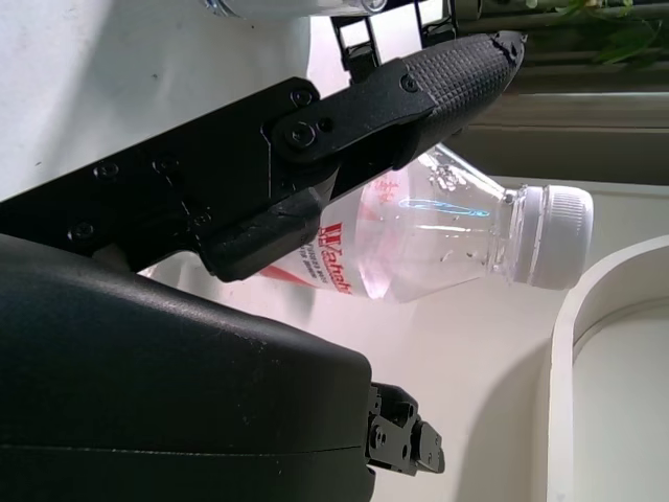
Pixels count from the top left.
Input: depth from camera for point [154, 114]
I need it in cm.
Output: 18.6 cm
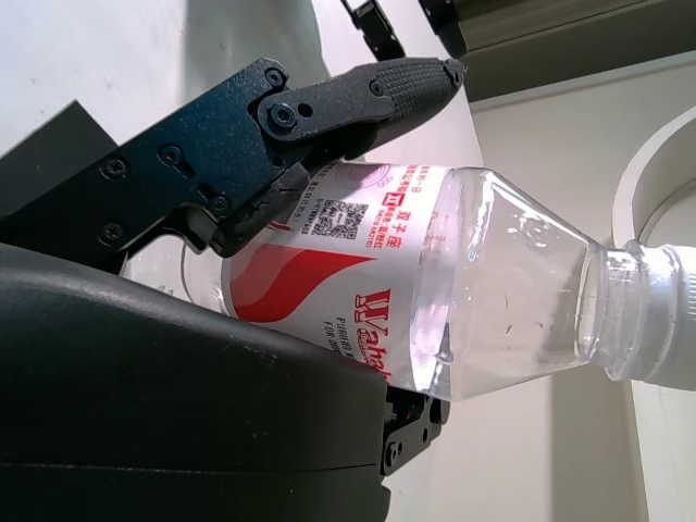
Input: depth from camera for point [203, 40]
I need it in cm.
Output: 27.7 cm
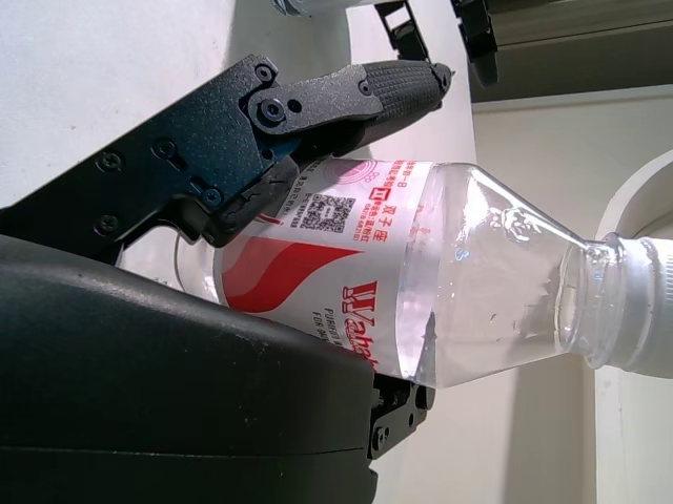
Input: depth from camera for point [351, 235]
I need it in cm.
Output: 8.7 cm
